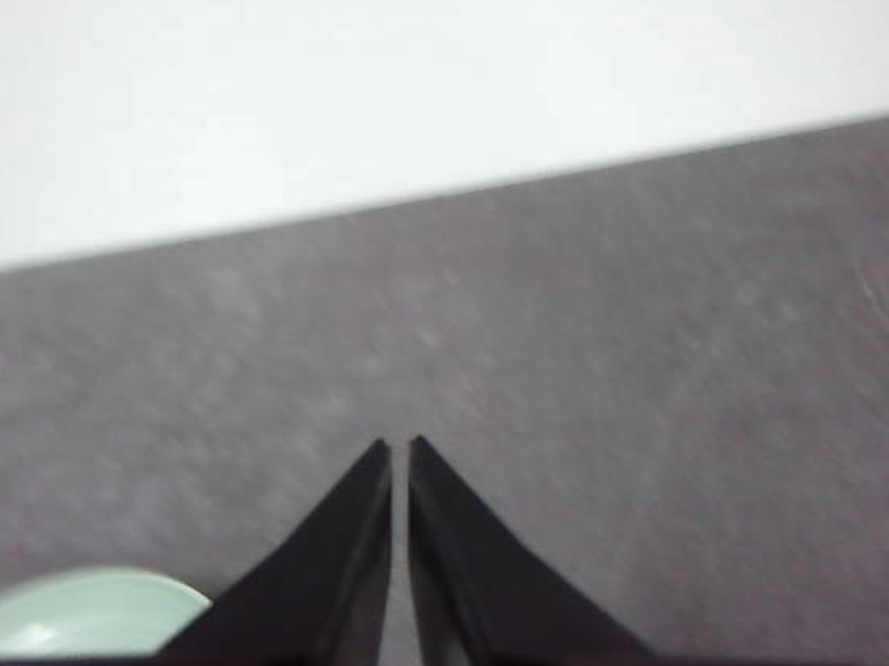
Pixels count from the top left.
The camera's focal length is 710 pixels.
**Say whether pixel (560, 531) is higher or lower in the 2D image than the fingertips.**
lower

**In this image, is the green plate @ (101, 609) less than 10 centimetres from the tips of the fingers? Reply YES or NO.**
NO

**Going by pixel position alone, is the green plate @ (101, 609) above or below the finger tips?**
below

